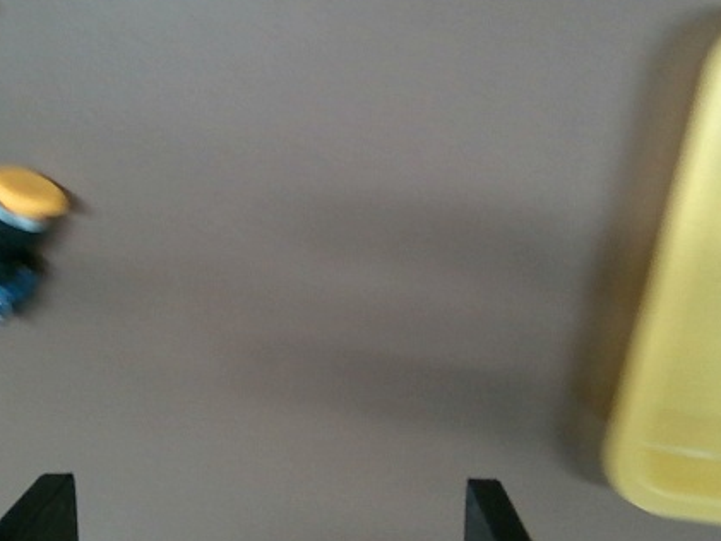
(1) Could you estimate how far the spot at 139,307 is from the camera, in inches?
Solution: About 14.4 inches.
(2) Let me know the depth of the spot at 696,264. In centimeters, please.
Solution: Roughly 35.9 centimeters from the viewpoint.
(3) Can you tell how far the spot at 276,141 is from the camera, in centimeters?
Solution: 34.0 centimeters, roughly.
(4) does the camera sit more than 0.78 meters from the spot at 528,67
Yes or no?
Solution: no
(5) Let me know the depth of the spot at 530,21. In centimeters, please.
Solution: The camera is 32.6 centimeters from the spot at 530,21.
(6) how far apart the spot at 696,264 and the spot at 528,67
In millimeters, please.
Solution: Looks like 138 millimeters.
